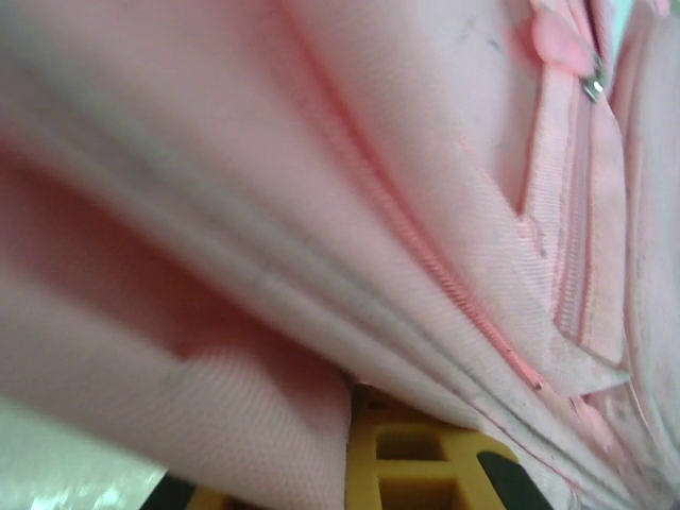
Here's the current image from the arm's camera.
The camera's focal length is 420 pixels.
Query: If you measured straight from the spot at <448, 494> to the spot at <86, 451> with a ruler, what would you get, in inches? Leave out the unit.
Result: 5.4
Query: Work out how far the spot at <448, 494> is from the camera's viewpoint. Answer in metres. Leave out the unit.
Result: 0.060
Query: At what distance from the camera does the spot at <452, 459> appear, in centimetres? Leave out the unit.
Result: 6.2
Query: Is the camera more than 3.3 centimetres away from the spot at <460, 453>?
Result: Yep.
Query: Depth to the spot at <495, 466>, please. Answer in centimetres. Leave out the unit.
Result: 5.9
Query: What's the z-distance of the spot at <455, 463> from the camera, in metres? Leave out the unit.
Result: 0.060
